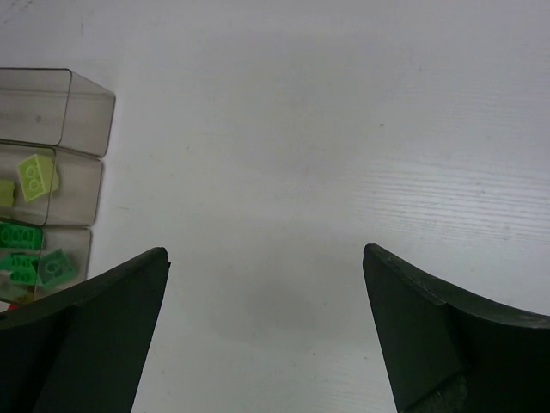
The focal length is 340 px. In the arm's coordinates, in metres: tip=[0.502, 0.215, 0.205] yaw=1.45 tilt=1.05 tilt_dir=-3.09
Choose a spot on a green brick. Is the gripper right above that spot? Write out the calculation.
Green brick: pixel (39, 176)
Spot straight below the gripper: (323, 255)
Offset right in the image ≈ -0.312 m
Offset up in the image ≈ 0.091 m
Image right, in the arm's axes = (cos(yaw), sin(yaw)) = (cos(1.45), sin(1.45)) = (0.121, 0.993)
Image up, in the arm's axes = (-sin(yaw), cos(yaw)) = (-0.993, 0.121)
Move = offset right · image right + offset up · image up = -0.312 · (0.121, 0.993) + 0.091 · (-0.993, 0.121) = (-0.128, -0.299) m
New position = tip + move = (0.502, 0.215) + (-0.128, -0.299) = (0.374, -0.084) m
Distance to move = √((-0.128)² + (-0.299)²) = 0.325 m
Lined up (within 0.02 m)? 0.325 ≥ 0.02, so no
